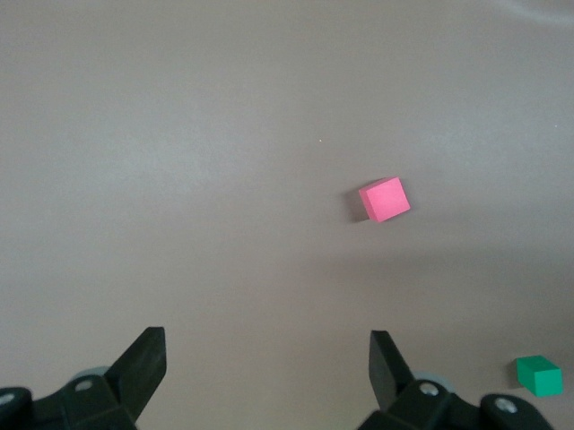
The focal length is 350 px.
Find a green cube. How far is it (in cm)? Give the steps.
Position in the image: (539, 375)
Opposite edges: (537, 356), (542, 396)
Apparent size = sqrt((542 - 537)^2 + (396 - 356)^2) = 40 px
Actual size ≈ 7.1 cm
Distance from the camera = focal length * actual size / apparent size = 350 * 7.1 / 40 = 62.1 cm
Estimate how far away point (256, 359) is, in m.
0.676
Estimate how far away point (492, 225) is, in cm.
65.1
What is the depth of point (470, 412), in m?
0.101
